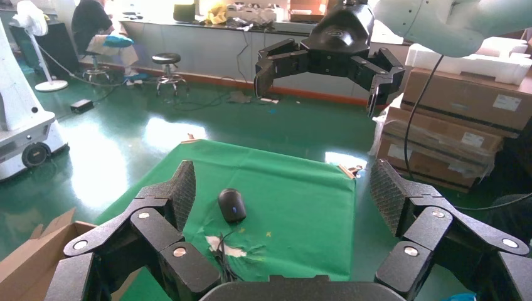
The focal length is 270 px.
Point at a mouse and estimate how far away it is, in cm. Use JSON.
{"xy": [231, 205], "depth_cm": 65.0}
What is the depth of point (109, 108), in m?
2.83
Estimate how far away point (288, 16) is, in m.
2.92
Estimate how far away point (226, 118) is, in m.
2.73
